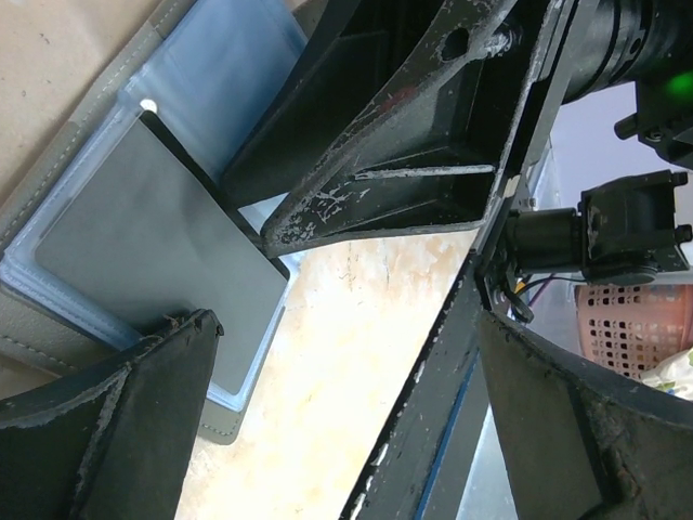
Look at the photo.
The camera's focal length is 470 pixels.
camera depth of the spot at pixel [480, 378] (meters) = 0.388
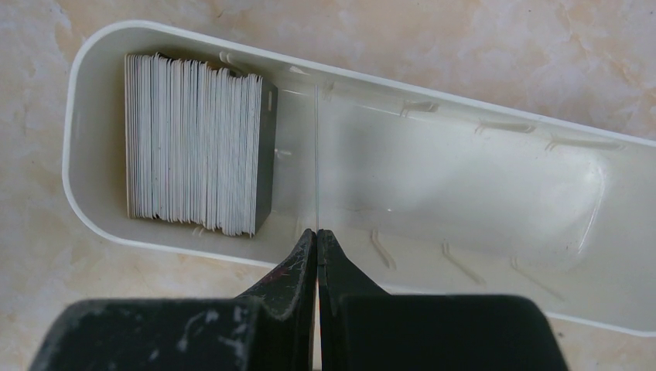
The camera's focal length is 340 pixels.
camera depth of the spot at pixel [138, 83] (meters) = 0.167
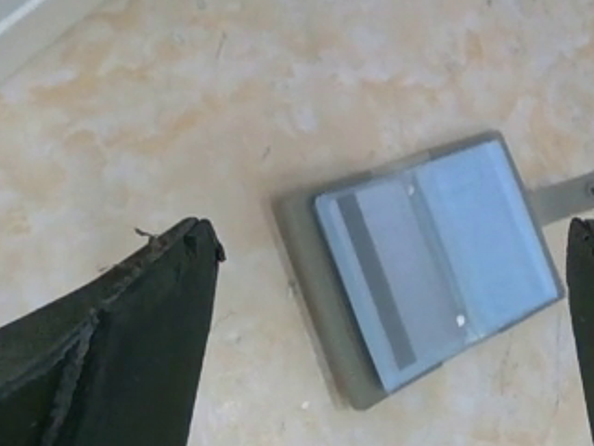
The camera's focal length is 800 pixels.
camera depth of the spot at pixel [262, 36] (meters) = 0.404
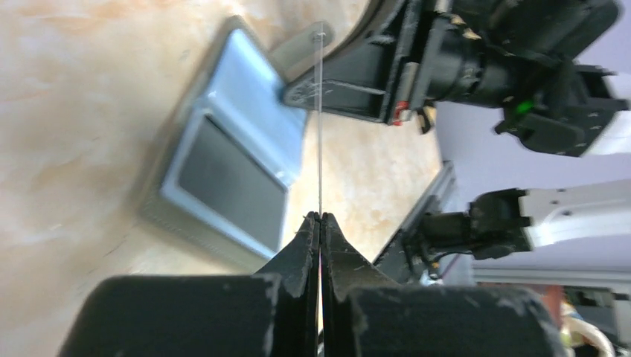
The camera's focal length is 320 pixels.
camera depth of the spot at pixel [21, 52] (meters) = 0.129
